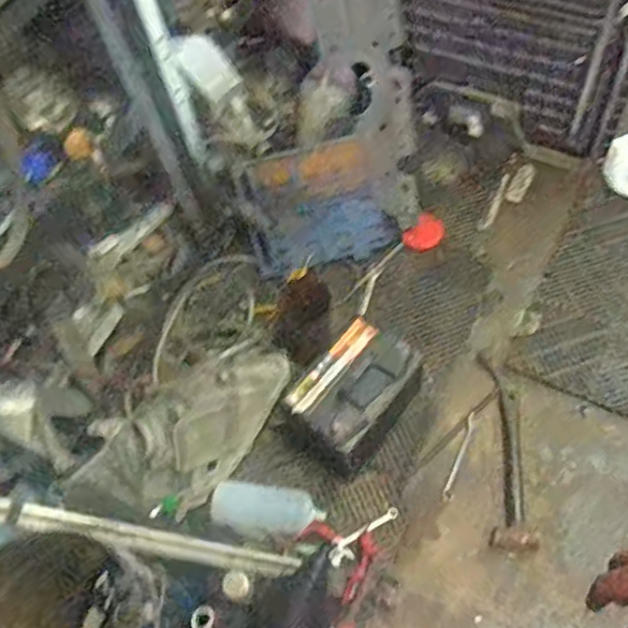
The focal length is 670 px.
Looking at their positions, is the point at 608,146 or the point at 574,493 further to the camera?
the point at 608,146

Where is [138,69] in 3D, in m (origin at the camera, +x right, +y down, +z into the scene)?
(-0.302, -0.423, 1.191)

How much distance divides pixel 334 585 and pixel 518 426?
1.707 feet

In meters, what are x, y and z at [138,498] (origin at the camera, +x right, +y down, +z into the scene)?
(-0.352, 0.373, 1.379)

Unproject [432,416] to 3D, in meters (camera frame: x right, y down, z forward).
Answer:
(0.264, 0.225, 1.450)

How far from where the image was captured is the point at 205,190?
5.067ft

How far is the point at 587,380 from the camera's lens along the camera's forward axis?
4.756 feet

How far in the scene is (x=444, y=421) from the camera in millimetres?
1448

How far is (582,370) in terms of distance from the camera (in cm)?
146.0

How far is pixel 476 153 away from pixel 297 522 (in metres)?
1.111

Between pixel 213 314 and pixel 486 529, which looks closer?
pixel 486 529

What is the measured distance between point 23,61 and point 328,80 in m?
0.770

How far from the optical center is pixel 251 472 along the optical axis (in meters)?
1.381

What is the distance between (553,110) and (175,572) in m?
1.361

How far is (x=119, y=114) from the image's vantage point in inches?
49.49

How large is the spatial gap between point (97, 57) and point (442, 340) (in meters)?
1.009

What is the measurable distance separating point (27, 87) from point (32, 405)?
1.881 ft

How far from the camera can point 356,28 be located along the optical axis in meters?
1.613

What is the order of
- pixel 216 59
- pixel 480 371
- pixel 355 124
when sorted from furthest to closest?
pixel 355 124, pixel 480 371, pixel 216 59

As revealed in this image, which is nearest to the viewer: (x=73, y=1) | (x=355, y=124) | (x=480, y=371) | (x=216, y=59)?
(x=73, y=1)

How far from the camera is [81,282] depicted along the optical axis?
1.428 m

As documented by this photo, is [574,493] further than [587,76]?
No

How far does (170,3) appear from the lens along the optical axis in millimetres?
1345
